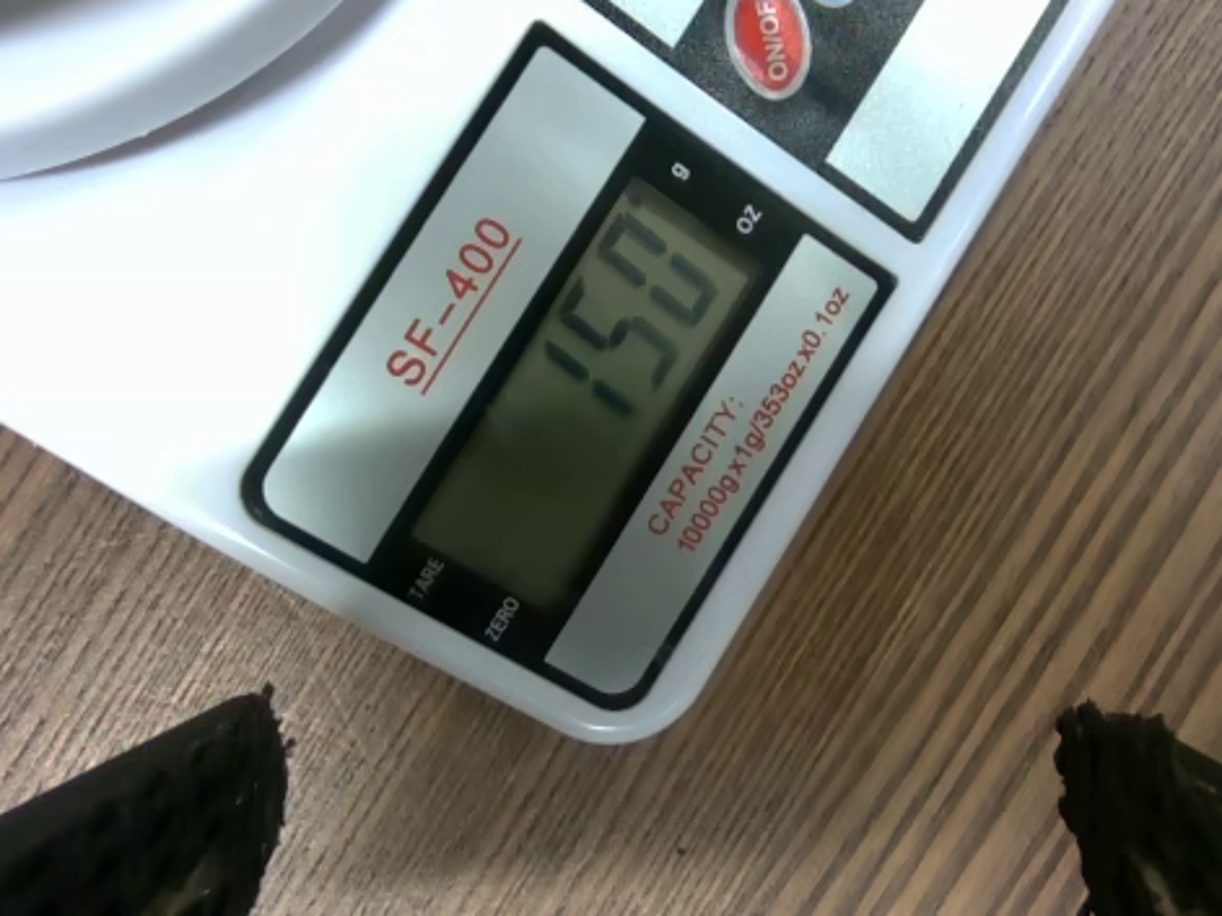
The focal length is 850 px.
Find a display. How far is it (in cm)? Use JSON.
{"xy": [527, 499], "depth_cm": 10.4}
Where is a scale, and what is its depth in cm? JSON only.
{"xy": [465, 317], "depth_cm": 10.1}
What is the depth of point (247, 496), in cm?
9.7
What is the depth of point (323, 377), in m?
0.098
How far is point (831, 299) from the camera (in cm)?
10.9
